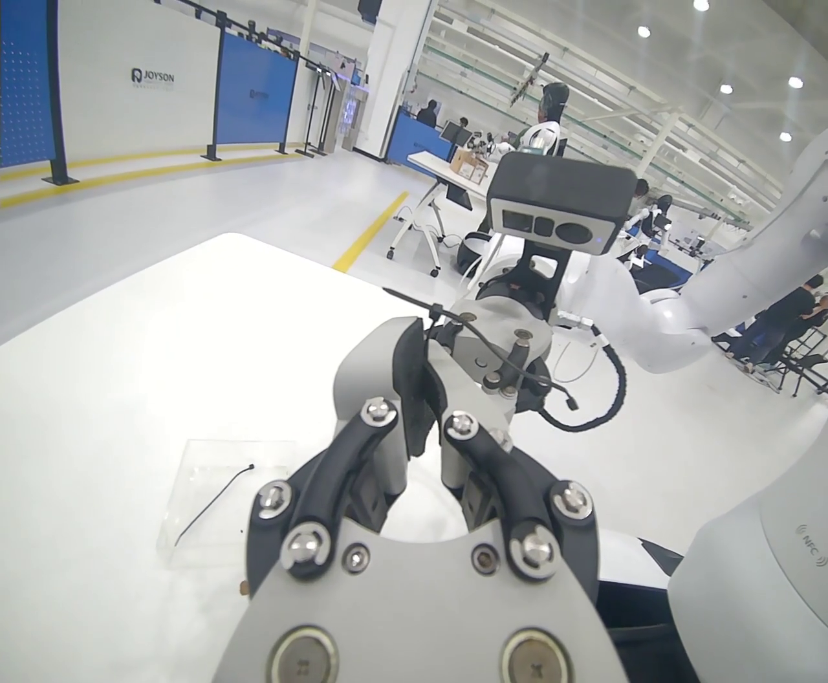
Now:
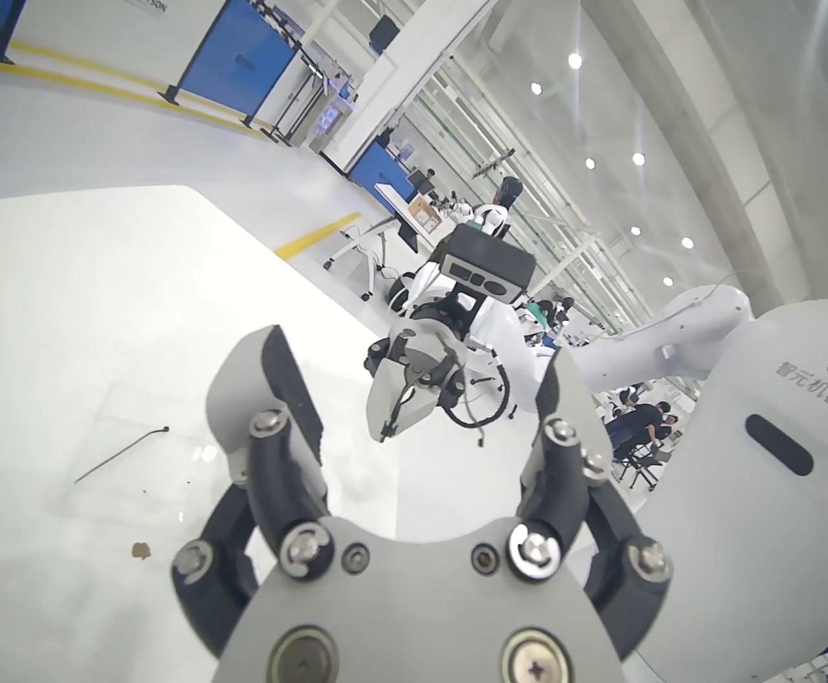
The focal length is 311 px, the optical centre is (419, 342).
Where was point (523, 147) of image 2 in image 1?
[557, 45]
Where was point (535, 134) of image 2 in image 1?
[567, 26]
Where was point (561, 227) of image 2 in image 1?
[632, 118]
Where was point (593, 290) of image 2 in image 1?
[693, 177]
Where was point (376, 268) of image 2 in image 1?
[437, 240]
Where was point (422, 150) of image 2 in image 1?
[450, 100]
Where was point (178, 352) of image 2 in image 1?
[249, 390]
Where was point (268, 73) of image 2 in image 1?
[281, 95]
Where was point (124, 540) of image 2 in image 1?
[231, 580]
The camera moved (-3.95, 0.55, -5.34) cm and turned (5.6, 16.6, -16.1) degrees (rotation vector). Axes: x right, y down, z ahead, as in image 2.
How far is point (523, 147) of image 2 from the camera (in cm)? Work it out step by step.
In image 1: (557, 45)
Lens distortion: too large to triangulate
Depth ≈ 508.4 cm
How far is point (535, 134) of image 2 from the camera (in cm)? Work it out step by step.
In image 1: (567, 26)
Lens distortion: too large to triangulate
Depth ≈ 487.2 cm
